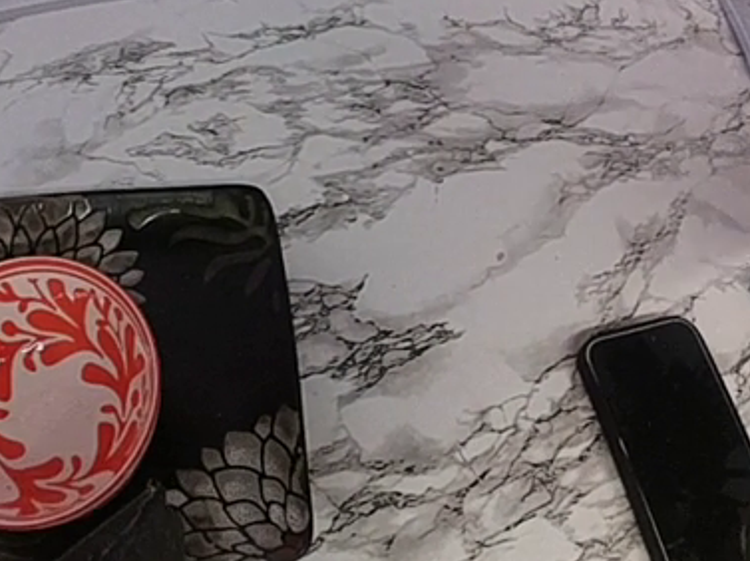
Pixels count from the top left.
[request] To move the red-patterned dish at (28, 386) away from the middle of the image, do I slide it right or left?
[reply] left
[request] Want the red-patterned dish at (28, 386) farther from the image centre? Push it from which side, left or right?
[reply] right
